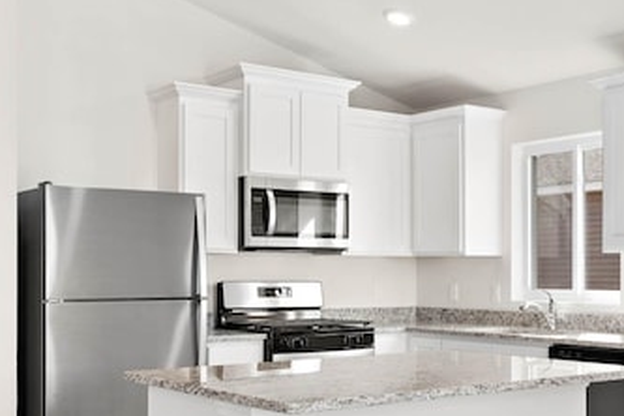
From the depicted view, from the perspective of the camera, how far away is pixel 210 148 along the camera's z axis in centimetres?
541

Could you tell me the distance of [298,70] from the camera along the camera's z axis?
6.25 m

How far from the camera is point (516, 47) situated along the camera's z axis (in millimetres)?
5287

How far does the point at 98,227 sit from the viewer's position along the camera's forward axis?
15.1 feet

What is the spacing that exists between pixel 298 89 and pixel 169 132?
0.77 meters

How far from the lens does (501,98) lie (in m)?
6.05

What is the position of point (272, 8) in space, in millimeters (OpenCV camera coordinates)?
(-219, -1144, 5614)

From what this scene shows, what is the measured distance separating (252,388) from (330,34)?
11.4 ft

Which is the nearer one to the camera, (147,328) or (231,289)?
(147,328)

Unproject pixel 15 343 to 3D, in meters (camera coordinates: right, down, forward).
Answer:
(-1.34, 0.62, 4.43)

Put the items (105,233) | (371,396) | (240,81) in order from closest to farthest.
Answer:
(371,396) < (105,233) < (240,81)

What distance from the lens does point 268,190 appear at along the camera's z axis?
5472 mm

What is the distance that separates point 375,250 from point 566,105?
4.88 feet

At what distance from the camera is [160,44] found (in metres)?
5.72

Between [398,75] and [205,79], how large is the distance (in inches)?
48.1

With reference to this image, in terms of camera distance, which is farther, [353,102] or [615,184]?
[353,102]

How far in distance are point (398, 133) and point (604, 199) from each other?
66.2 inches

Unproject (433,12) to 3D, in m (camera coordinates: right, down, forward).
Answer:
(0.65, -1.04, 5.12)

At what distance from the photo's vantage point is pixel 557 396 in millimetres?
3244

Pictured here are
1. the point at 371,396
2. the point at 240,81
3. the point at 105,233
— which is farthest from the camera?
the point at 240,81

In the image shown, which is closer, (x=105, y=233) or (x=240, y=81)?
(x=105, y=233)

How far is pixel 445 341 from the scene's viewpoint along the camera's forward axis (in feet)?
18.3

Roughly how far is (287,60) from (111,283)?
2.16m
